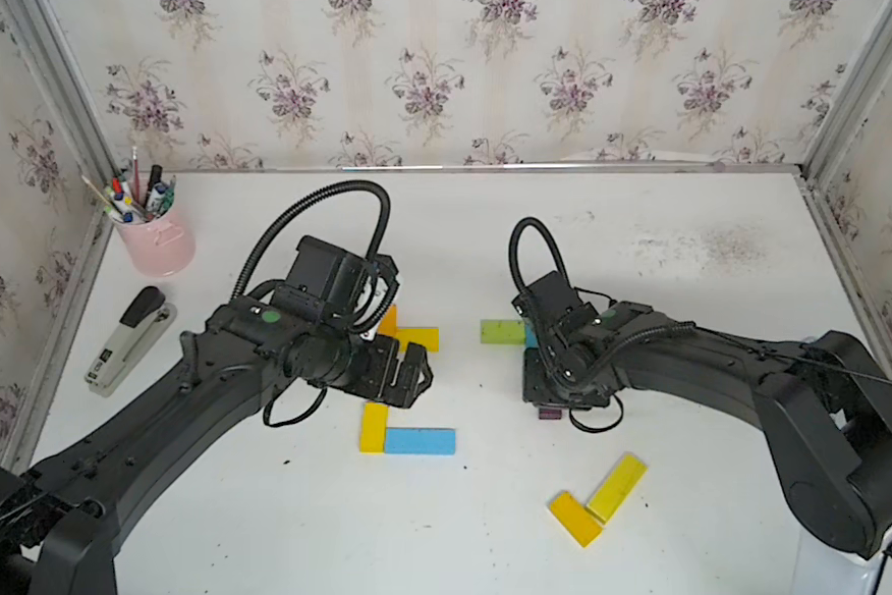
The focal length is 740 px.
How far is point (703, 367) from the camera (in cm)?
59.0
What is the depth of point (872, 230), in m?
1.154
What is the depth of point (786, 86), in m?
1.171
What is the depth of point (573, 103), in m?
1.209
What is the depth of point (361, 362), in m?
0.740
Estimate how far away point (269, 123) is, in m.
1.208
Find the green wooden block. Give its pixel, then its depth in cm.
(493, 331), 102.2 cm
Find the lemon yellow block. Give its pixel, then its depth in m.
(614, 494), 0.883 m
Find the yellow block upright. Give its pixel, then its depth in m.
(430, 337), 1.039 m
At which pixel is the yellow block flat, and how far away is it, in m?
(373, 417), 0.958 m
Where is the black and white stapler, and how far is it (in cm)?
(142, 325), 99.3 cm
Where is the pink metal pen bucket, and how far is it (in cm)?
(165, 246), 104.8 cm
